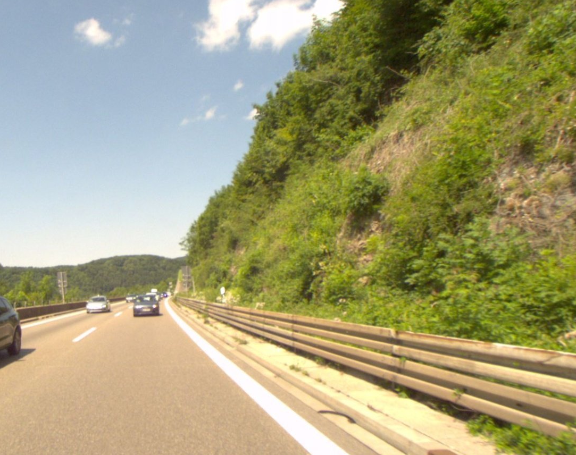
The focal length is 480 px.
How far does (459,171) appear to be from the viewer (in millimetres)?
10509

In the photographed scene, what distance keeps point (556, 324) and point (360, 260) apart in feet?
26.7

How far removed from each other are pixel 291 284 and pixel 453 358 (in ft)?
34.6

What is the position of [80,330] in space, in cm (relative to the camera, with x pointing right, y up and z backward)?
(-918, -449, -1975)

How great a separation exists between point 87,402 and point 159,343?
27.9 feet

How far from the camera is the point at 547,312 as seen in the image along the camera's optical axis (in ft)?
24.0

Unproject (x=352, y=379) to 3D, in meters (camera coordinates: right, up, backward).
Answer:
(0.88, -2.33, -7.74)

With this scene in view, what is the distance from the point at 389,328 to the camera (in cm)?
889

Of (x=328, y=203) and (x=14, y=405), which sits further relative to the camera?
(x=328, y=203)

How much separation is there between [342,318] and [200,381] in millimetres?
4603

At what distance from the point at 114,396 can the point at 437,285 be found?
5.91m

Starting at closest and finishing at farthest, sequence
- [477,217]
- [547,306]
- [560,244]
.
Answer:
1. [547,306]
2. [560,244]
3. [477,217]

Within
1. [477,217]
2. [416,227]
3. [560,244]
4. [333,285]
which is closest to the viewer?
[560,244]

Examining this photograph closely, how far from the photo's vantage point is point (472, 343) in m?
5.97

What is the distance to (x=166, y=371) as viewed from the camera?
9606mm

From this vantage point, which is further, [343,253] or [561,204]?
[343,253]

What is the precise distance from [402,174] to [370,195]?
1.75 m

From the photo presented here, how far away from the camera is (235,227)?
4610cm

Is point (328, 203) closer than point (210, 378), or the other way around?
point (210, 378)

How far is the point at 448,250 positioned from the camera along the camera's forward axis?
32.1ft

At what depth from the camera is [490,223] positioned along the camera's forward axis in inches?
379

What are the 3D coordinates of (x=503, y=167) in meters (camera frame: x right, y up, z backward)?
(3.49, 0.94, -10.41)

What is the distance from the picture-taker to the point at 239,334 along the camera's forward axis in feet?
52.3
